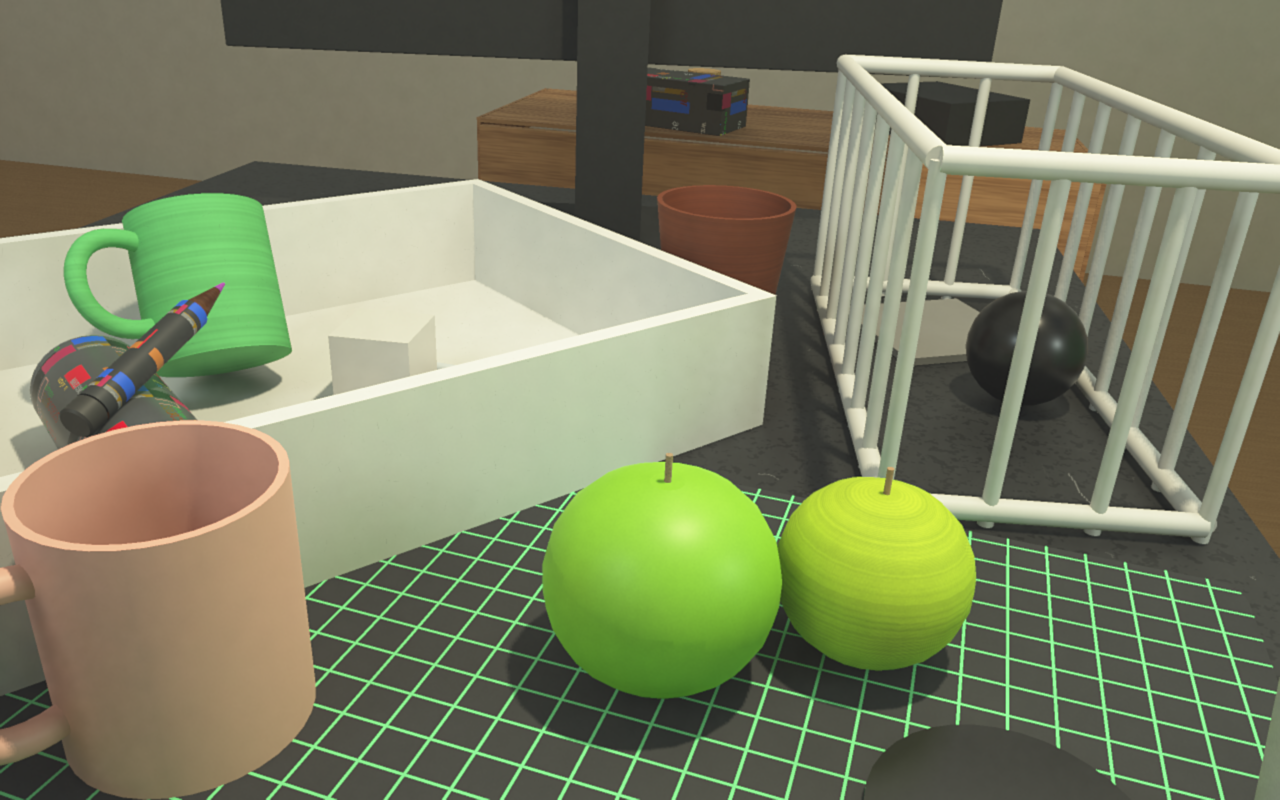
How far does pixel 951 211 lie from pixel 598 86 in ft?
2.014

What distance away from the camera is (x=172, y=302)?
0.512 m

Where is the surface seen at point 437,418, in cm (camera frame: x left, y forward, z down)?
(8.4, 41.4, 0.8)

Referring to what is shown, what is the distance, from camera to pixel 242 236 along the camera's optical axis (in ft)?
1.739

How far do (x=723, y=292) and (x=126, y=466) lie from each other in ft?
1.014

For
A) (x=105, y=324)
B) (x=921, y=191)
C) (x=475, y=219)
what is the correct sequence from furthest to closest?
(x=921, y=191) > (x=475, y=219) > (x=105, y=324)

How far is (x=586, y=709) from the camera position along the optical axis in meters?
0.347

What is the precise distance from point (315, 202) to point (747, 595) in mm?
453

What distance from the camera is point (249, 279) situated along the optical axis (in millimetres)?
528

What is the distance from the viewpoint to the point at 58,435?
0.435 m

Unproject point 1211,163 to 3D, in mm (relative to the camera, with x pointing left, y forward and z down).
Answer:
(-224, 393, -93)

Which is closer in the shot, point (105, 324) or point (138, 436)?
point (138, 436)

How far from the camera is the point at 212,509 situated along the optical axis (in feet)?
1.141

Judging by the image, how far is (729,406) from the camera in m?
0.532

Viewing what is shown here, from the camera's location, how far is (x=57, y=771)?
1.023 ft

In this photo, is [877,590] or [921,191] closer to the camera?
[877,590]

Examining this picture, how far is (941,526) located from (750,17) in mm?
564
